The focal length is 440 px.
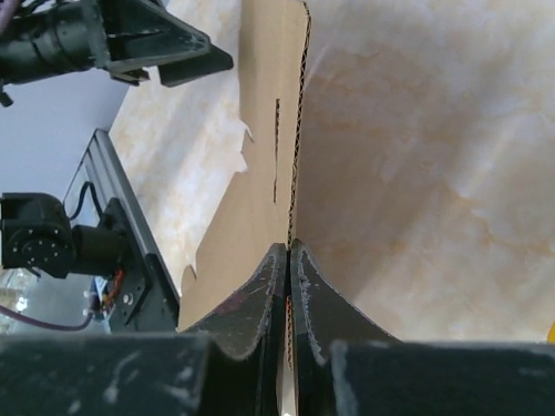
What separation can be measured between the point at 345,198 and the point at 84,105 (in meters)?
0.608

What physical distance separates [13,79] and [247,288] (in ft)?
1.318

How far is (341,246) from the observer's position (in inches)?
12.76

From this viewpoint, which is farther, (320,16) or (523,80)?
(320,16)

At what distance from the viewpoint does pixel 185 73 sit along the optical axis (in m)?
0.433

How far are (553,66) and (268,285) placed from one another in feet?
0.747

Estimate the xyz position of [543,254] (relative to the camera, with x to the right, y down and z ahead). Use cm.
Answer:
(14.0, 2.5, 22.1)

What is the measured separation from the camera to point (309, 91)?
0.387 meters

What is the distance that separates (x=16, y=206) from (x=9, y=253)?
0.055m

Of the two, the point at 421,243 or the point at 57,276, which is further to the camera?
the point at 57,276

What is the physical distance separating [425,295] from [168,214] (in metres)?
0.354

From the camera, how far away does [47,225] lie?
19.60 inches

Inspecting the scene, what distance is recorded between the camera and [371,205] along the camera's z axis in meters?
0.311

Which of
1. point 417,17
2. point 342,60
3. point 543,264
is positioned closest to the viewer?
point 543,264

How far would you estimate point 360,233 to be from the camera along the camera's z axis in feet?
1.027

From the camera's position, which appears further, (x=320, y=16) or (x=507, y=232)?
(x=320, y=16)

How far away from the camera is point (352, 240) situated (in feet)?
1.041

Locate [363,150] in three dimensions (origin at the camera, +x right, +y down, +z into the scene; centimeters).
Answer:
(6.6, -4.4, 32.6)

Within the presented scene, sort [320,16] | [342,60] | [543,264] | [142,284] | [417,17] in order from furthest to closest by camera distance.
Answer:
[142,284] > [320,16] > [342,60] > [417,17] > [543,264]

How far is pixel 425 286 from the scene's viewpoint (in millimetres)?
267

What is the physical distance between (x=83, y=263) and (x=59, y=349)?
558mm

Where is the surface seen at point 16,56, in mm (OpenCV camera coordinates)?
(-228, -133, 384)

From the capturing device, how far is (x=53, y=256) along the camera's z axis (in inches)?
20.11
